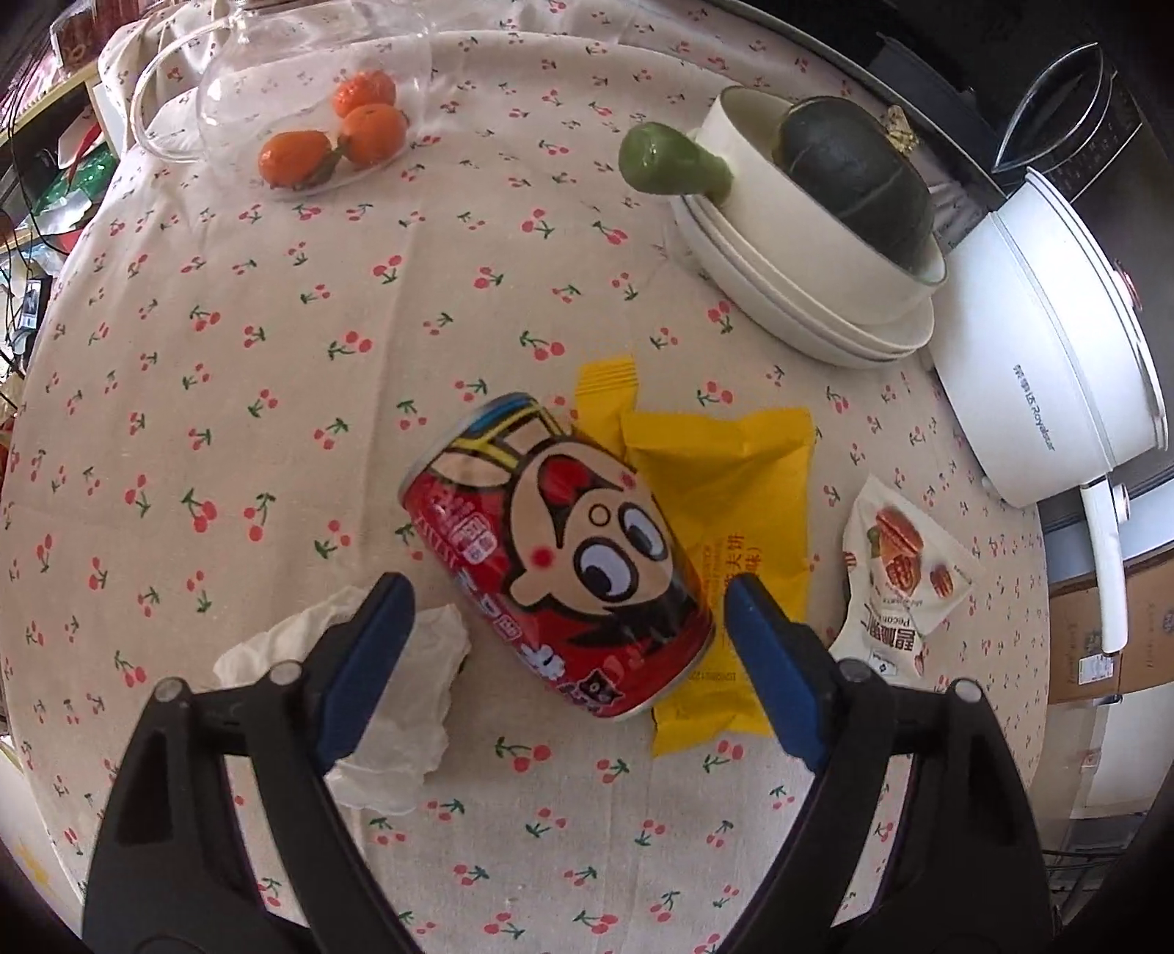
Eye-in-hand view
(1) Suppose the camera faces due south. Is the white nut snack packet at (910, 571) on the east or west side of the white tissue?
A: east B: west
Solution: B
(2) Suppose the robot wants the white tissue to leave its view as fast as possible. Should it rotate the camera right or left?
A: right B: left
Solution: A
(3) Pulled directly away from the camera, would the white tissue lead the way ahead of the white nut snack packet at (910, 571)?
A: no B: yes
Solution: A
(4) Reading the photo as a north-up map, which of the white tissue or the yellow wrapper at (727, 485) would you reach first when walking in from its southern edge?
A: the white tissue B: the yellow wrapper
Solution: A
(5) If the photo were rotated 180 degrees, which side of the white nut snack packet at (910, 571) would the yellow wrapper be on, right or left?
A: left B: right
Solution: B
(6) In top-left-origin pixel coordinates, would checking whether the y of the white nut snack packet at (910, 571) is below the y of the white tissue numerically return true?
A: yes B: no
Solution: A
